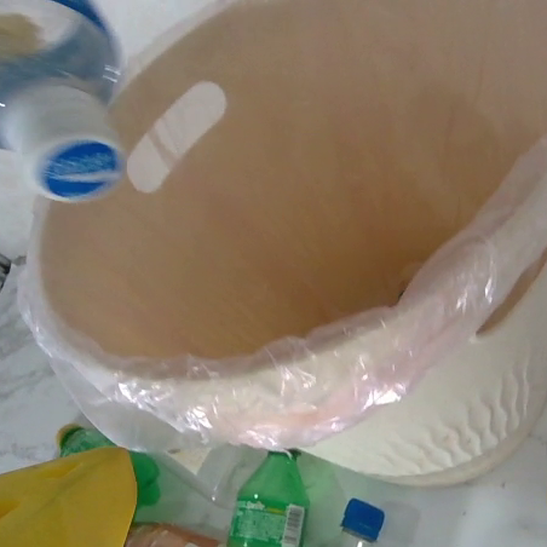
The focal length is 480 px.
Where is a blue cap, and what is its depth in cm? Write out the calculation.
Location: (362, 518)
Edge pixels: (345, 511), (381, 528)
Apparent span = sqrt((381 - 345)^2 + (528 - 511)^2) = 40 px
Real span ≈ 3.0 cm
Distance = focal length * real span / apparent span = 480 * 3.0 / 40 = 36.0 cm
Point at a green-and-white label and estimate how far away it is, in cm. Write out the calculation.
Location: (271, 523)
Edge pixels: (234, 518), (302, 529)
Apparent span = sqrt((302 - 234)^2 + (529 - 518)^2) = 69 px
Real span ≈ 5.4 cm
Distance = focal length * real span / apparent span = 480 * 5.4 / 69 = 37.6 cm
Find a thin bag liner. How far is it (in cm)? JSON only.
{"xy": [280, 372], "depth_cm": 14.1}
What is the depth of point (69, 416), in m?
0.582
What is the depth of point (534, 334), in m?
0.221
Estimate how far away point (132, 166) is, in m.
0.290
